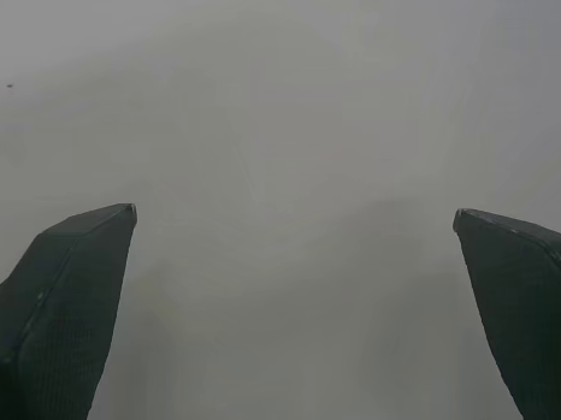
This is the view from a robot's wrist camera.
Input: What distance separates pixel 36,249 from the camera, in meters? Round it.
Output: approximately 0.07 m
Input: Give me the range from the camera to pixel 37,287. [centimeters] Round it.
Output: approximately 6 cm
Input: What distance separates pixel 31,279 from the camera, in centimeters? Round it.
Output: approximately 6 cm
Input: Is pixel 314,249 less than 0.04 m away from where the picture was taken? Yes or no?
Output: no
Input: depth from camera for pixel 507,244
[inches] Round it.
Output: approximately 3 in
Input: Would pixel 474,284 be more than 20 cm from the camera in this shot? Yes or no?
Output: no
